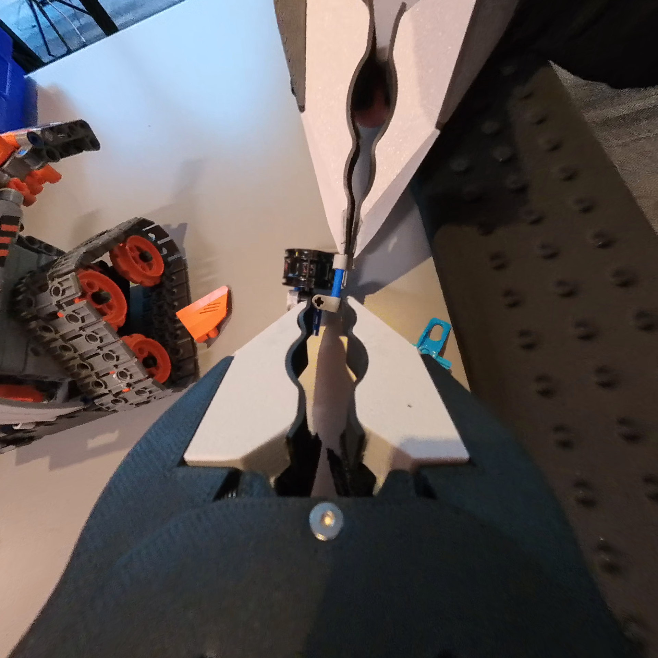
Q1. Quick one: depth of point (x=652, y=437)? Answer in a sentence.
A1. Point (x=652, y=437) sits about 11.0 cm away.

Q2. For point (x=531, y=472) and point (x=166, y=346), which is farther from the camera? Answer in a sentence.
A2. The more distant is point (x=166, y=346).

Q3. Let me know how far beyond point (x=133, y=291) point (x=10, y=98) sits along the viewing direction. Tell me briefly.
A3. About 10.6 cm.

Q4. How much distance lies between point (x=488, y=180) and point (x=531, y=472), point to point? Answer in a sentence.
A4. They're about 15.9 cm apart.

